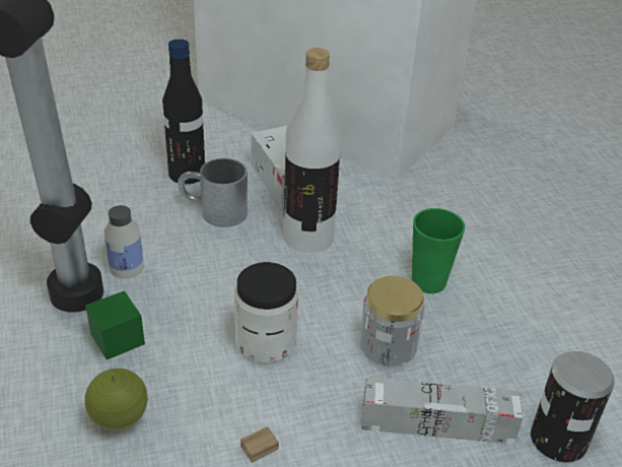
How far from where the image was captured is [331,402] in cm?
99.5

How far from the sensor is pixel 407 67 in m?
1.228

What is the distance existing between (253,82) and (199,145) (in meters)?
0.198

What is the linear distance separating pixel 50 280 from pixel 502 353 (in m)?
0.599

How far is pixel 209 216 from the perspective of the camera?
1.239m

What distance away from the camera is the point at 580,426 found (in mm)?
895

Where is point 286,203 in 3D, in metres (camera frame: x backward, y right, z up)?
(-1.175, -0.035, 0.043)

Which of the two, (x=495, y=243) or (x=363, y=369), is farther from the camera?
(x=495, y=243)

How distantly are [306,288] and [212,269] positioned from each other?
138 mm

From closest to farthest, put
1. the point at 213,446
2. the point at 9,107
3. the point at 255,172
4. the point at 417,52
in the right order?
1. the point at 213,446
2. the point at 417,52
3. the point at 255,172
4. the point at 9,107

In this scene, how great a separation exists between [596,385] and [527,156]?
24.77 inches

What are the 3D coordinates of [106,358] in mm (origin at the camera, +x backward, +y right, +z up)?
(-1032, -256, -156)

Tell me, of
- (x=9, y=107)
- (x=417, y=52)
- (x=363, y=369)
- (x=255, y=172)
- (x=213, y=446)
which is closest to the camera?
(x=213, y=446)

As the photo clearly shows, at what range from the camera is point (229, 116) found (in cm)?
148.7

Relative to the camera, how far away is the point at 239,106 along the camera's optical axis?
147.5cm

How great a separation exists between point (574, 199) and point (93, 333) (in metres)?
0.780

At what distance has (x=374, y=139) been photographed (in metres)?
1.336

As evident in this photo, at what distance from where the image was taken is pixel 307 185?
44.43 inches

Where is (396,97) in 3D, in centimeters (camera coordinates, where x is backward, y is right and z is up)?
(-126.9, 13.1, 20.8)

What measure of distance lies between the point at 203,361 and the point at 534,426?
0.406 meters

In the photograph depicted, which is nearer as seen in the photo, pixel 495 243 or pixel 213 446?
pixel 213 446

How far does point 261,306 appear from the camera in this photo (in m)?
0.975
